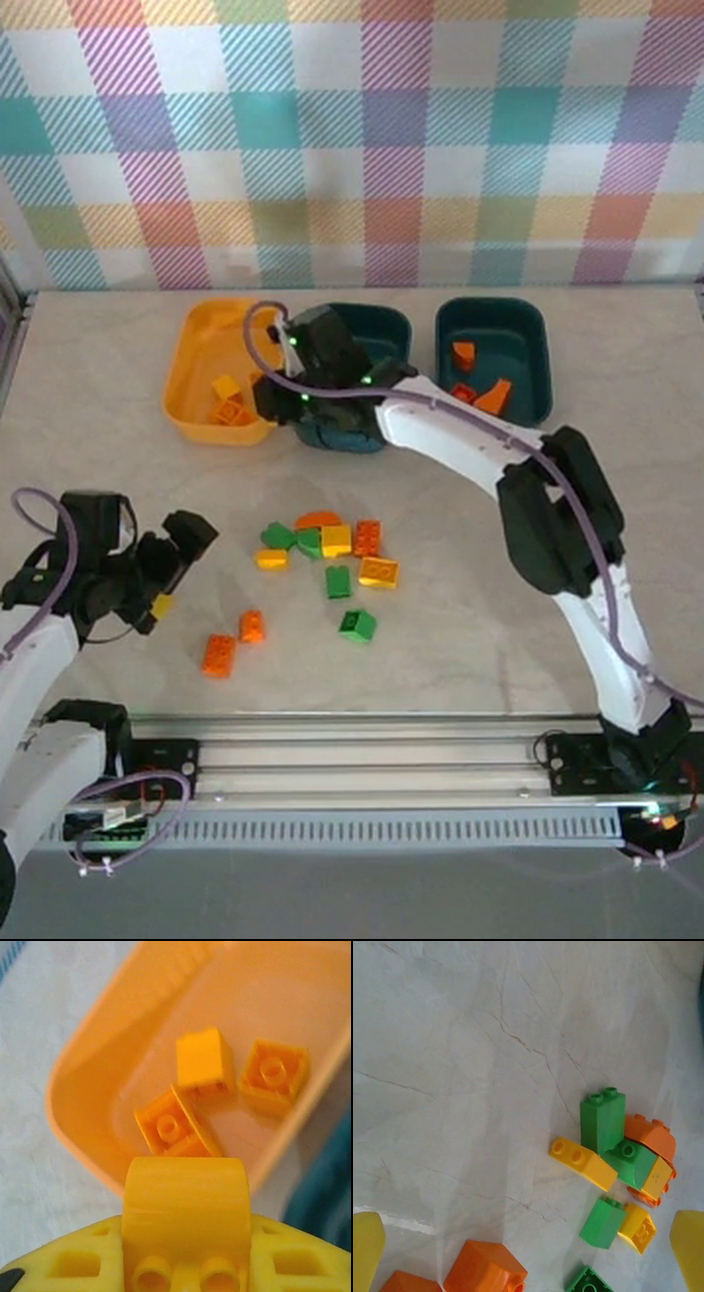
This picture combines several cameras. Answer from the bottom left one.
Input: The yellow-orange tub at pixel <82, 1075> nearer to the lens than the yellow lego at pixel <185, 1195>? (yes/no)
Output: no
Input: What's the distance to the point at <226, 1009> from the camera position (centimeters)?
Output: Roughly 25.2 cm from the viewpoint.
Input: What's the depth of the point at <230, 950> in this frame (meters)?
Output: About 0.268 m.
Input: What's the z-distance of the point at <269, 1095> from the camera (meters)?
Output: I'd say 0.180 m.
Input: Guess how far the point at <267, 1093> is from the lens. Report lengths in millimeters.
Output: Depth: 182 mm.
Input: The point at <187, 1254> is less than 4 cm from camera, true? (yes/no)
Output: no
